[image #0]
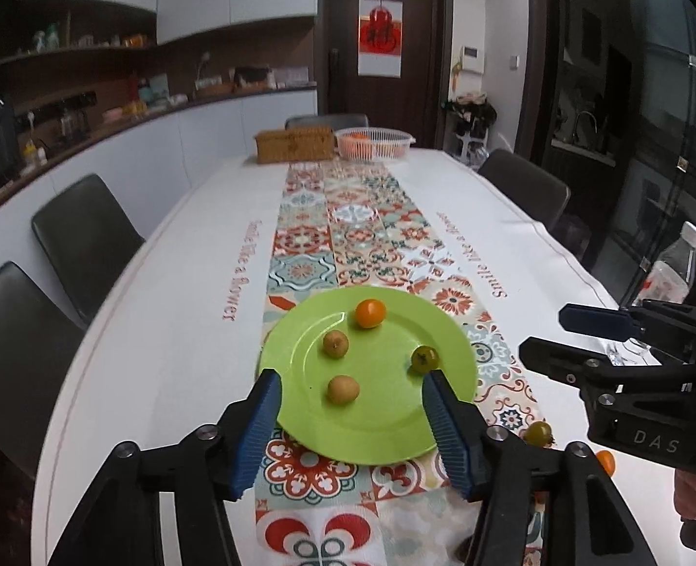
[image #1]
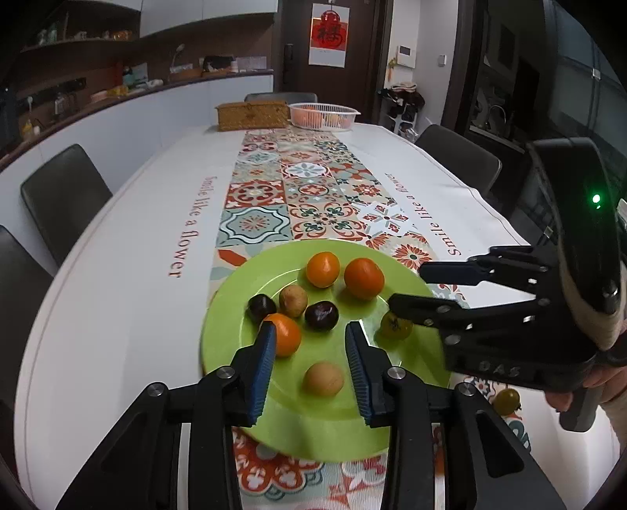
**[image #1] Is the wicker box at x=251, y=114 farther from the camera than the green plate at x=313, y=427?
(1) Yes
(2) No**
1

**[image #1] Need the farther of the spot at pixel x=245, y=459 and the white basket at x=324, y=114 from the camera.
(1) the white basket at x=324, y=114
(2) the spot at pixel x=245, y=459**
1

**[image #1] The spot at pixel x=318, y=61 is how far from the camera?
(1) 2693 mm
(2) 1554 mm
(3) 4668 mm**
2

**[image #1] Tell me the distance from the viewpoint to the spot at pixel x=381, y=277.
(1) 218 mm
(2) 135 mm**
1

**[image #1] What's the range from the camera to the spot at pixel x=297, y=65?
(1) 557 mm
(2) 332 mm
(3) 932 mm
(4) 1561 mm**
4

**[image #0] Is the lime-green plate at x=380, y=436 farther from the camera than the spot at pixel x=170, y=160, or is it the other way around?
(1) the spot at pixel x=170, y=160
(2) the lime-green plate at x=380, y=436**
1

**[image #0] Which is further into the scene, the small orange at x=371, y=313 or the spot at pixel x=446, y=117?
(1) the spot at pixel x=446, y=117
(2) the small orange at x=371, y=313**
1

